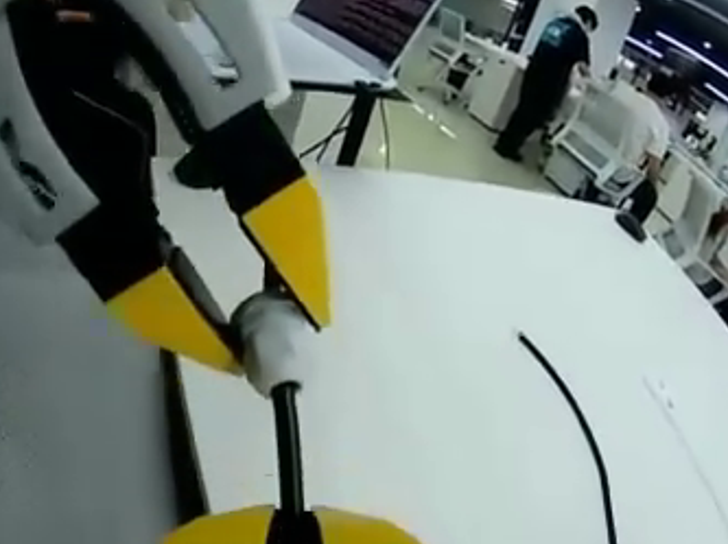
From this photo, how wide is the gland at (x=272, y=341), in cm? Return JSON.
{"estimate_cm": 2.1}

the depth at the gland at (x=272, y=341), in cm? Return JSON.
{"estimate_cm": 12.5}

